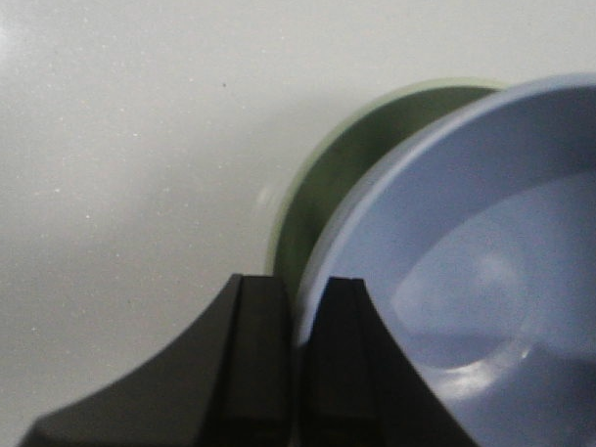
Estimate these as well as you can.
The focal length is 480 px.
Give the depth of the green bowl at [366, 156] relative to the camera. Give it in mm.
~197 millimetres
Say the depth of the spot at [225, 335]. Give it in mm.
~88 millimetres
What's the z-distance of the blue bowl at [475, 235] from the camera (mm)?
~155 millimetres
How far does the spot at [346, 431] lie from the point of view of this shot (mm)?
~73 millimetres
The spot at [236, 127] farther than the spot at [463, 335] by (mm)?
~42 millimetres
